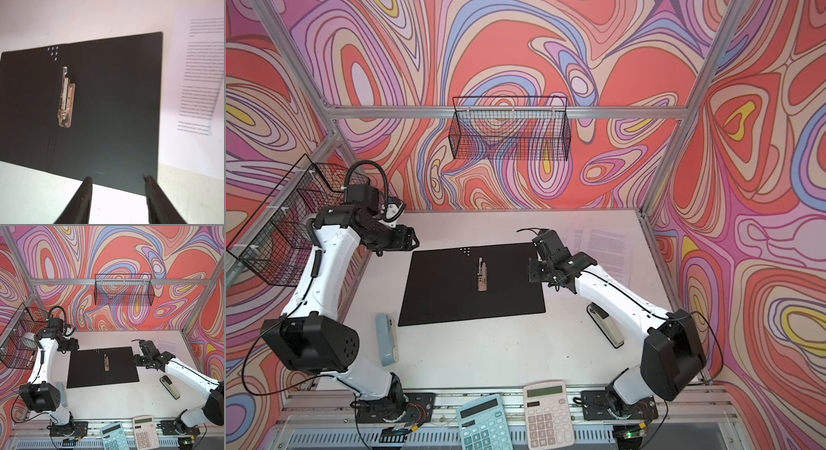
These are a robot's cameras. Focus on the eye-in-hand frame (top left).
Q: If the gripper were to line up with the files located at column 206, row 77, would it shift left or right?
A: right
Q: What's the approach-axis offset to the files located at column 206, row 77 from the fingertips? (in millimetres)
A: 169 millimetres
